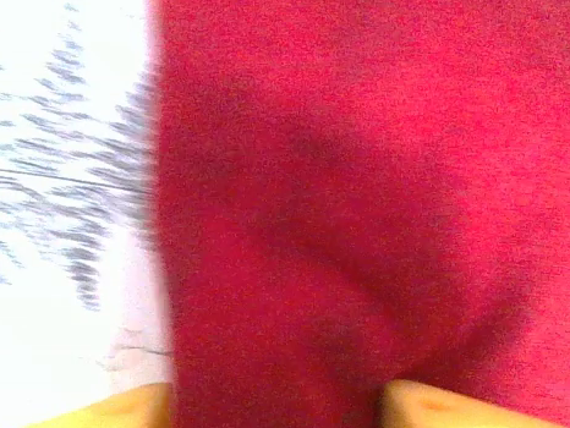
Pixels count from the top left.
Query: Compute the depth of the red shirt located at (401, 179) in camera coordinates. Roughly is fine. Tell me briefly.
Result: Looks like 10 centimeters.
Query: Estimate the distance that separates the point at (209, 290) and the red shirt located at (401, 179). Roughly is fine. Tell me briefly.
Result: ~5 centimeters
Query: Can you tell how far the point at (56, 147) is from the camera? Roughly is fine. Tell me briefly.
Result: 10 centimeters, roughly.
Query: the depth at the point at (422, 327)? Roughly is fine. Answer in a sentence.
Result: It's 10 centimeters away.
